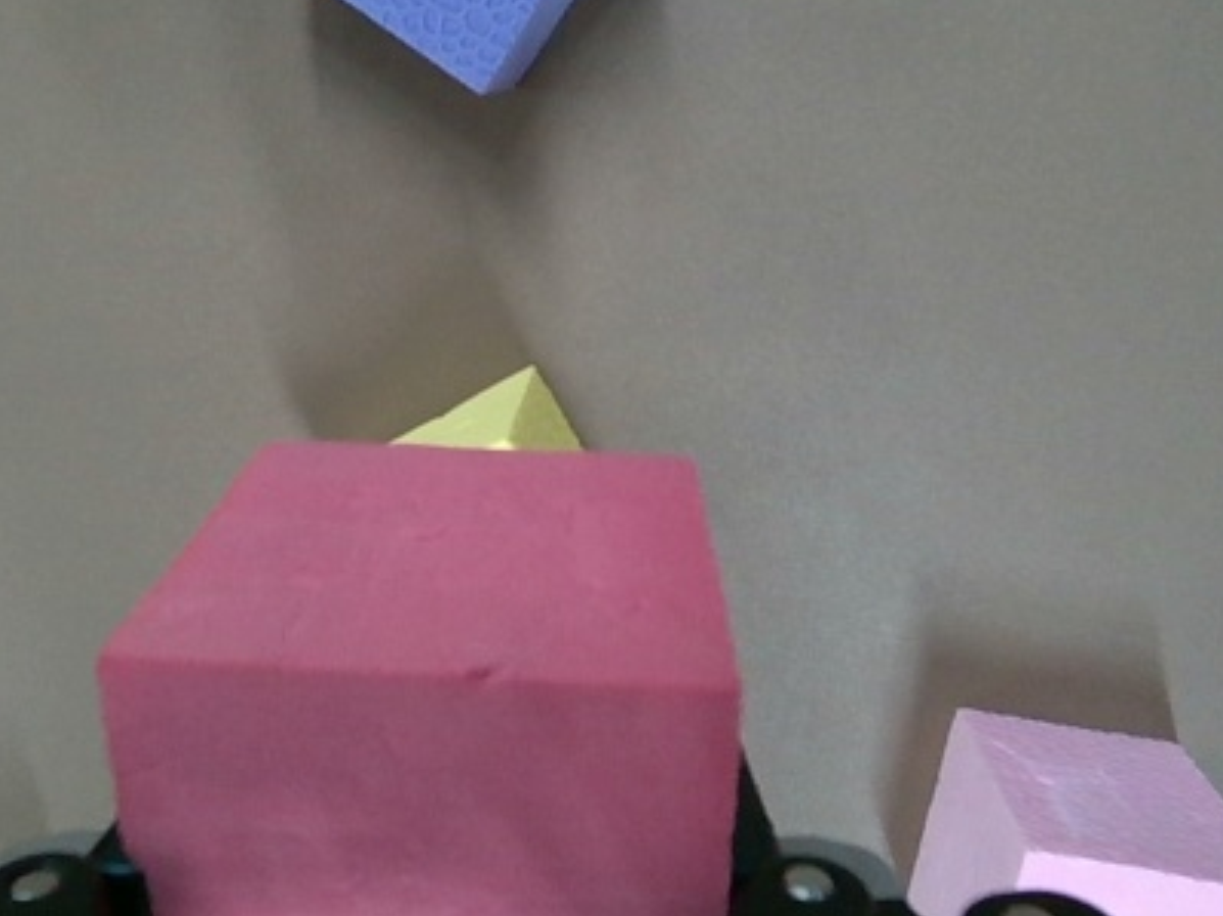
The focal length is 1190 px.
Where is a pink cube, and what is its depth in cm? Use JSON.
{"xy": [421, 703], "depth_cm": 11.0}
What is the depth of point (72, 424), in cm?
31.6
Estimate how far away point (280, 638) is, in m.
0.12
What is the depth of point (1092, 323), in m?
0.29
